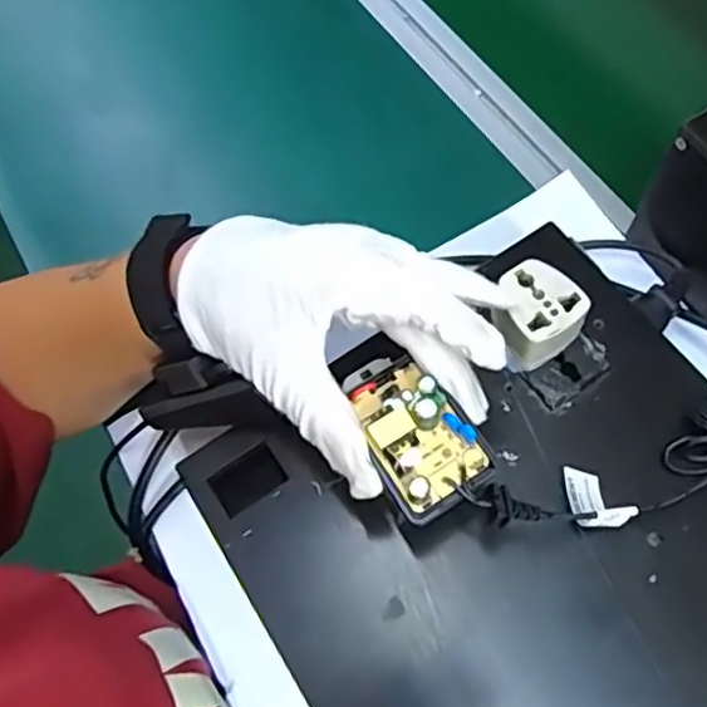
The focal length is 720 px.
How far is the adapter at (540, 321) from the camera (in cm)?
34.0
